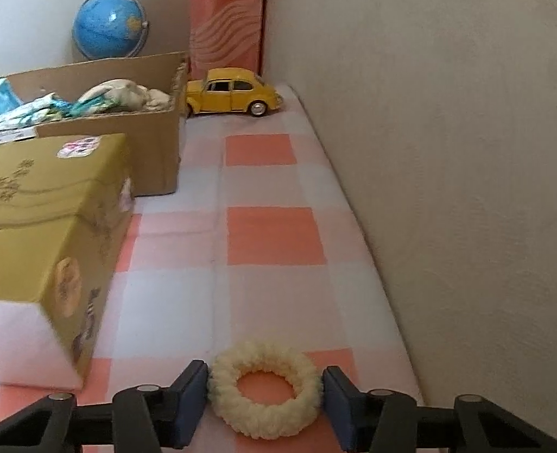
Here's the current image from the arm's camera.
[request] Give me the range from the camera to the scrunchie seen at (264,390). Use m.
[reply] 0.150
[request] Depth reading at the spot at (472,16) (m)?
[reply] 0.134
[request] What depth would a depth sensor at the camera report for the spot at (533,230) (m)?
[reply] 0.110
